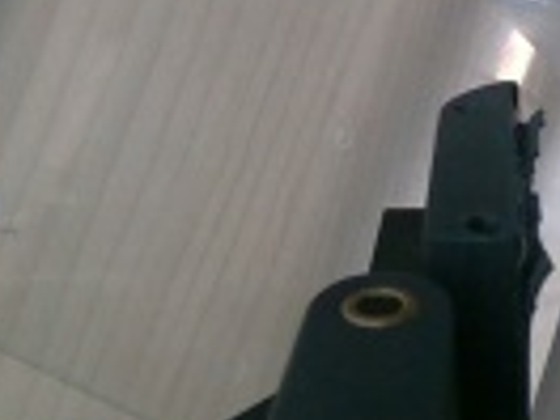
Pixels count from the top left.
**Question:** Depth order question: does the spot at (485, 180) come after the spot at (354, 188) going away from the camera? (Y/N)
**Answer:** N

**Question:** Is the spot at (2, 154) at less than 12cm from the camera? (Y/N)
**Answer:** N

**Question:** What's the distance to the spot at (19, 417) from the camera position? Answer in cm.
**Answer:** 23.7cm

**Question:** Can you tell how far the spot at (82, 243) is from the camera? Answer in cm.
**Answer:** 23.1cm

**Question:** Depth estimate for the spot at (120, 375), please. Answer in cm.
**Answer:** 22.6cm

